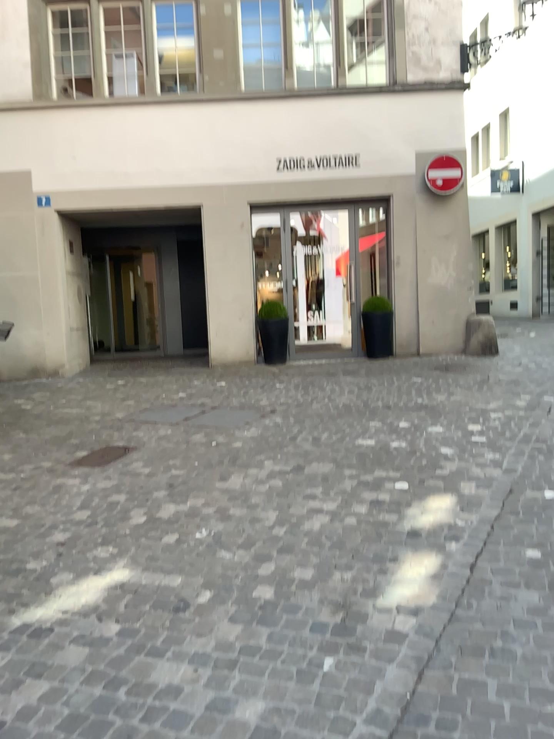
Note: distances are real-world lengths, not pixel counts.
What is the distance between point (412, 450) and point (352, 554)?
1.69 meters

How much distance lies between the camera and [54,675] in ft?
7.22

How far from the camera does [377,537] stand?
3133 mm

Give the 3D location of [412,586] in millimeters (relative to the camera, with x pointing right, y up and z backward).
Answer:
(576, -936, -2639)

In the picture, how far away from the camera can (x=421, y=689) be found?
200cm

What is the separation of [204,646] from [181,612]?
27 centimetres

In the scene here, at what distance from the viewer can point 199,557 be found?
3.03m

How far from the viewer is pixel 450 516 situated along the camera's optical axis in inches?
131

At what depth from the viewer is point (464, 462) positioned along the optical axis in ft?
13.6

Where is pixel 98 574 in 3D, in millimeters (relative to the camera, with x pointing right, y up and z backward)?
(-852, -980, -2918)

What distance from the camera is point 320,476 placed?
4.08 metres

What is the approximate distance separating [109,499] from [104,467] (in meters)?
0.68

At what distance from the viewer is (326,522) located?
11.0 feet

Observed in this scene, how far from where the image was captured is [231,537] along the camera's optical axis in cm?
323

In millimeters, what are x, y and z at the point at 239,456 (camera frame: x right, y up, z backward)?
(-289, -665, -4617)

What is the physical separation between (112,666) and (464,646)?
4.16ft

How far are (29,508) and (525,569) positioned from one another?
2.86 metres
